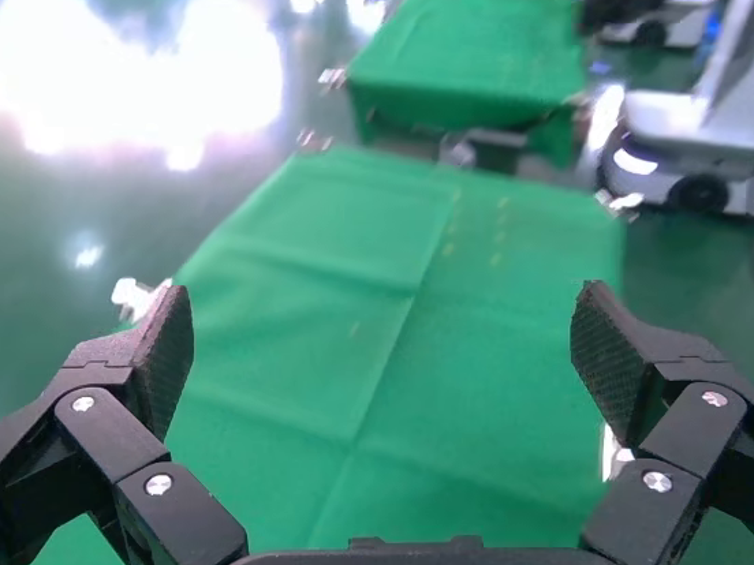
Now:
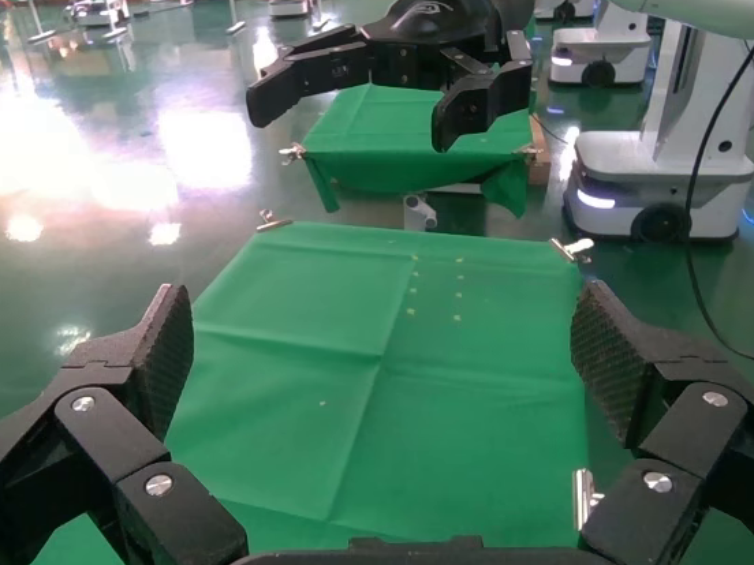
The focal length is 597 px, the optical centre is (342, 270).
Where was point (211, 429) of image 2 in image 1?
[240, 342]
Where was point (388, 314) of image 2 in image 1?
[425, 249]
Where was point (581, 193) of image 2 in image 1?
[618, 154]
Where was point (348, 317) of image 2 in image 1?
[384, 247]
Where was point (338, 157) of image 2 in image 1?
[379, 88]
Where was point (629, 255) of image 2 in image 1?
[662, 223]
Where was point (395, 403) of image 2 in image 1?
[428, 336]
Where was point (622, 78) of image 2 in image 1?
[674, 41]
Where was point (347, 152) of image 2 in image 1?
[389, 83]
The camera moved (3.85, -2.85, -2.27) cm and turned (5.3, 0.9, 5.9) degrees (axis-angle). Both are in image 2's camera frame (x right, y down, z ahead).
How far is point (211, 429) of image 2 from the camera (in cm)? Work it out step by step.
Same point in image 1: (240, 342)
Lens distortion: small
Corrected for the turn = (240, 342) rotated by (-5.3, -0.9, -5.9) degrees = (240, 410)
Disparity in x = 240 - 211 = 29 px
Pixels from centre = 240 - 342 = -102 px
Depth = (focal length * move right - pixels from centre * move ahead) / disparity = (597 * 3.85 - (-102) * (-2.27)) / 29 = (2298.45 - 231.54) / 29 = 2066.91 / 29 = 71.3 cm
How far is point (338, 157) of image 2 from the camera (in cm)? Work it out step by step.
Same point in image 1: (379, 88)
Lens distortion: small
Corrected for the turn = (379, 88) rotated by (-5.3, -0.9, -5.9) degrees = (353, 145)
Disparity in x = 353 - 338 = 15 px
Pixels from centre = 353 - 342 = 11 px
Depth = (focal length * move right - pixels from centre * move ahead) / disparity = (597 * 3.85 - 11 * (-2.27)) / 15 = (2298.45 - (-24.97)) / 15 = 2323.42 / 15 = 154.9 cm
